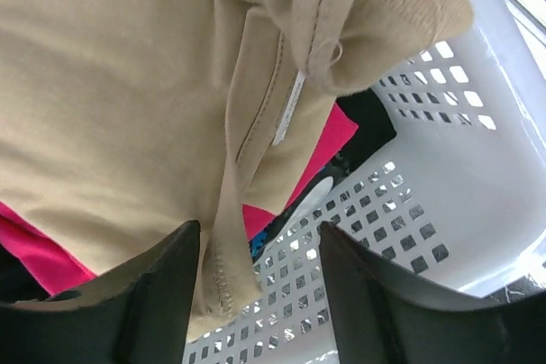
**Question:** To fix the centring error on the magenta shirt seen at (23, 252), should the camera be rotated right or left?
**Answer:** left

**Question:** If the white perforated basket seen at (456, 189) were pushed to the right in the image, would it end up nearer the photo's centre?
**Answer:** no

